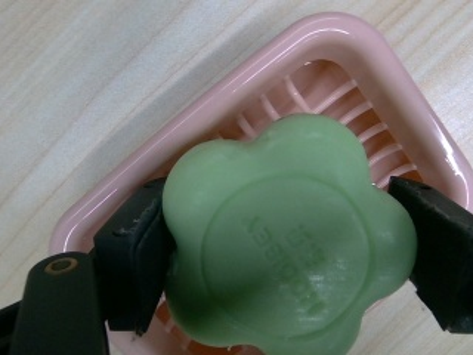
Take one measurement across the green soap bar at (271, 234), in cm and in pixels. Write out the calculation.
True span ≈ 5.7 cm
Edges: (175, 237), (414, 232)
Span in the image = √((414 − 175)² + (237 − 232)²) = 239 px
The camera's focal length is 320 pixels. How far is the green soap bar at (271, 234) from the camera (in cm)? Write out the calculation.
Depth = focal length × true span ÷ span in the image = 320 × 5.7 ÷ 239 = 7.6 cm
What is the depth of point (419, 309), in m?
0.14
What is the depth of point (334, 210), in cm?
7.0
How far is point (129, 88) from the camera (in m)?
0.12
